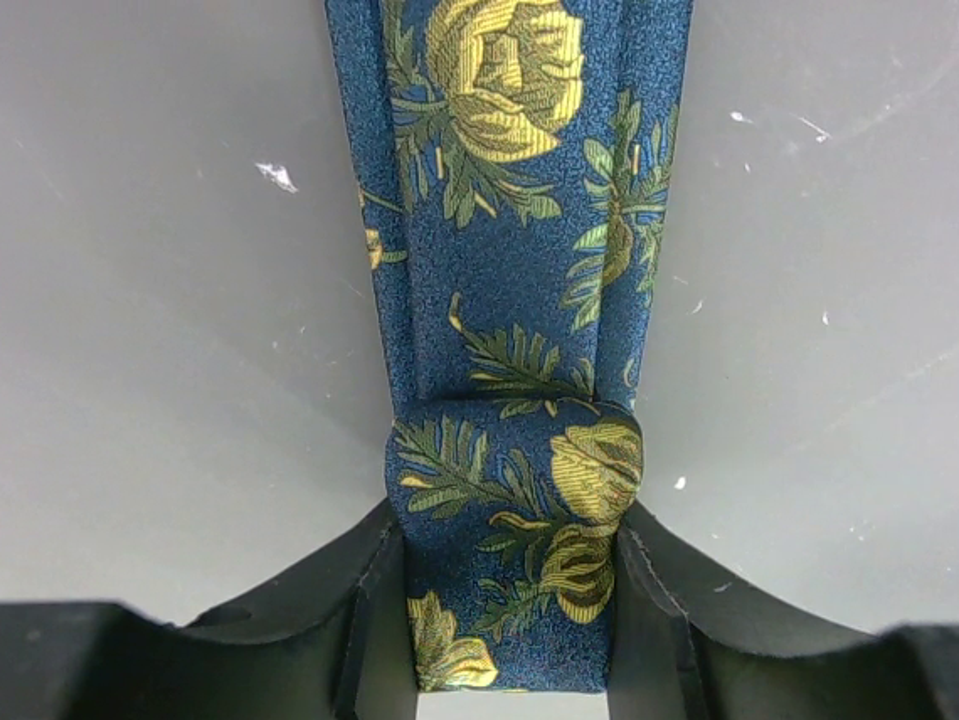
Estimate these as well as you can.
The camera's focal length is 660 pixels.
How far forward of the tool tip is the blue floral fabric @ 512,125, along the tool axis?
1.0 cm
